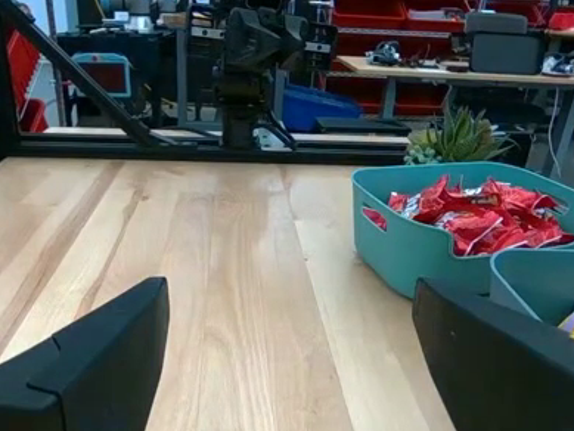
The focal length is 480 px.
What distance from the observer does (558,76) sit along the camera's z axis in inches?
118.72

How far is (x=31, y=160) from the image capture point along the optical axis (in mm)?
704

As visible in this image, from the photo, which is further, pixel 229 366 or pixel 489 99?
pixel 489 99

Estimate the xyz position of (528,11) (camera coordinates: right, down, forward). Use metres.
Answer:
(1.697, -1.443, 3.485)

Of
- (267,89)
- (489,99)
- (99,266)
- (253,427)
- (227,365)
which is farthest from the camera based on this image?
(489,99)

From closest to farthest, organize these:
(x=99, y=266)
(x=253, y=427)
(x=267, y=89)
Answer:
(x=253, y=427), (x=99, y=266), (x=267, y=89)

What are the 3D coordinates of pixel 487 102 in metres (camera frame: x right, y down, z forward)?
(1.318, -0.747, 3.258)

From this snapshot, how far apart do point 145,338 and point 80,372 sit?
0.025 metres

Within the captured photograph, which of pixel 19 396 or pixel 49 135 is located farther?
pixel 49 135

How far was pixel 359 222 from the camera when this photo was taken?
1.553 ft

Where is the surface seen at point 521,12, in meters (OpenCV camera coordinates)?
(1.653, -1.440, 3.498)

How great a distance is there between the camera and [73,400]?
0.059 m

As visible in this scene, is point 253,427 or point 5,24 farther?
point 5,24

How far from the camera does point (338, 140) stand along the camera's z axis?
0.867m

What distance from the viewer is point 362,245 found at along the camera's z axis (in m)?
0.479

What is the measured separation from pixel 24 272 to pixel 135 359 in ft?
1.303

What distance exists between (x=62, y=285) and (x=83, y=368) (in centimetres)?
38.1

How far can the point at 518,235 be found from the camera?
408 mm

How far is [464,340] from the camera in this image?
0.088 metres

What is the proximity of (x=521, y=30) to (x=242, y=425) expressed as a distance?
334.4 centimetres

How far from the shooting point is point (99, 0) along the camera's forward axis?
2924mm

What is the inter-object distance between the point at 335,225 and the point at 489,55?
2896 millimetres

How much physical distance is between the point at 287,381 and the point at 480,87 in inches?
130.89
